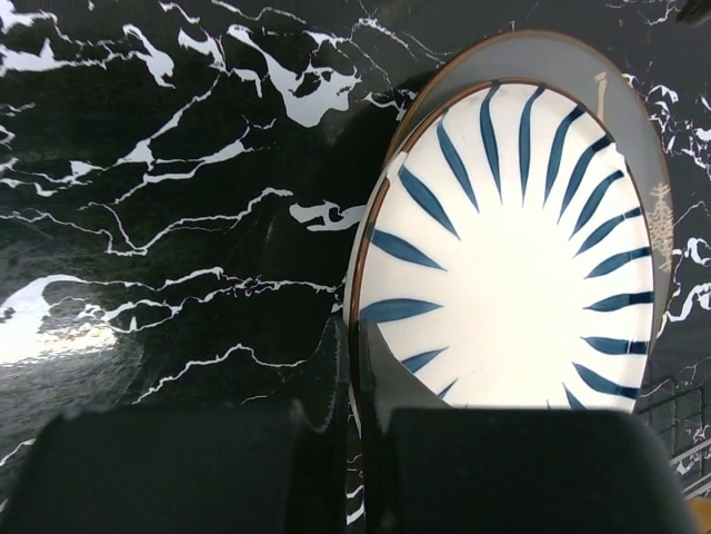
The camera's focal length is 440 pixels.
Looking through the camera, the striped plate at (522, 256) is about 0.209 metres away.
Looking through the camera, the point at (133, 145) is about 0.158 metres away.
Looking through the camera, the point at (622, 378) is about 0.242 metres away.
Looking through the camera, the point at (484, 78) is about 0.184 metres away.
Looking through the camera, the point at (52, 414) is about 0.153 metres away.
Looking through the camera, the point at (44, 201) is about 0.147 metres away.
